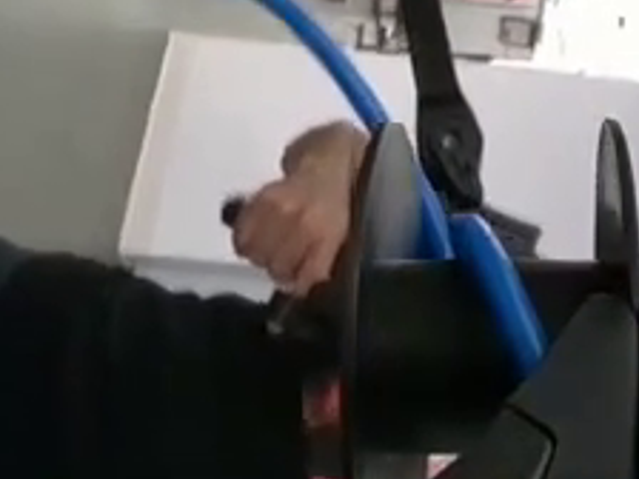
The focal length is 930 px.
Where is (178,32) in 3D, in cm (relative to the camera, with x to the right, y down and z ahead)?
(-56.7, -86.9, 404.0)

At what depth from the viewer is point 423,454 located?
12.7cm

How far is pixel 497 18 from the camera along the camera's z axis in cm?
533.3

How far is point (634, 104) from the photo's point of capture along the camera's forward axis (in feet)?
12.355

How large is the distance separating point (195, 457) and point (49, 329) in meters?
0.188

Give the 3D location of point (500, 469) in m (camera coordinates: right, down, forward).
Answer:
(0.012, 0.016, 0.064)

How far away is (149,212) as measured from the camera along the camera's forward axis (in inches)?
149.94

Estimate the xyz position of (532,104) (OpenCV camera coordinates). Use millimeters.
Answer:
(901, -577, 3849)

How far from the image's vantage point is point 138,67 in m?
3.811

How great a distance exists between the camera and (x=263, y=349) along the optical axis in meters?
0.972

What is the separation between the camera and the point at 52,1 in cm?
309.4

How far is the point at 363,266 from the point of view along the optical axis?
0.402 feet

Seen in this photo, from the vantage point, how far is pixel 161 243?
3.765m
